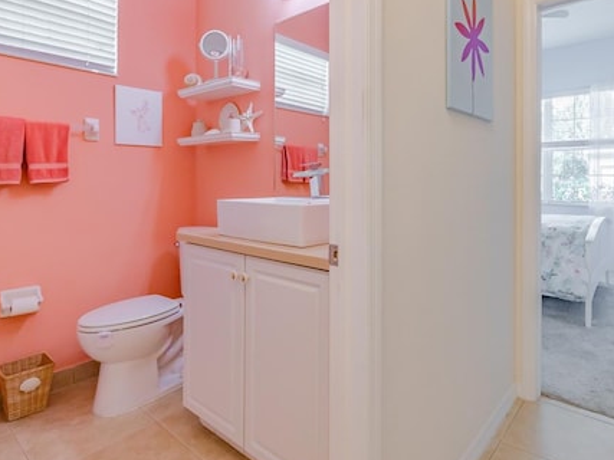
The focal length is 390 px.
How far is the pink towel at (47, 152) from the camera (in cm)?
201.8
